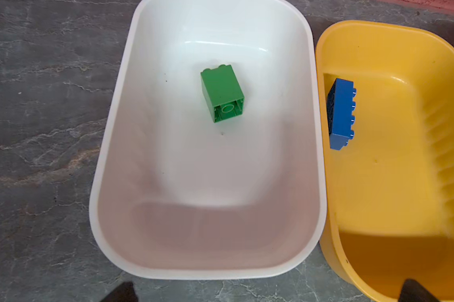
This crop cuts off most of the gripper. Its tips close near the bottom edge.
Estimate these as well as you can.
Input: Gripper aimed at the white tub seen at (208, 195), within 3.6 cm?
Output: No.
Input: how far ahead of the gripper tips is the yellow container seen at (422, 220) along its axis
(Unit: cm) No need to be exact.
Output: Estimated 15 cm.
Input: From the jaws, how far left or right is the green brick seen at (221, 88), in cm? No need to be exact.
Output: I'd say 4 cm left.
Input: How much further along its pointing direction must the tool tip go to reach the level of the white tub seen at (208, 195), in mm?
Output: Approx. 143 mm.
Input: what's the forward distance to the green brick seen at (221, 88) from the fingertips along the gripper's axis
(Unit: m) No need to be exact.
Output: 0.19 m along the approach axis.
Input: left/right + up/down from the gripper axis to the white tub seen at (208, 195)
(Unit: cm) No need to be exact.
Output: In the gripper's own frame, pointing the fingers straight at the white tub seen at (208, 195) calls for a shift of 5 cm left and 7 cm down.
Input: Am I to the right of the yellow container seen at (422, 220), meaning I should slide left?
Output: No.
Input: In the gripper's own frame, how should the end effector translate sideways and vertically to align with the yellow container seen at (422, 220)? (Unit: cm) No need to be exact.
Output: The gripper should go 16 cm right and 10 cm down.
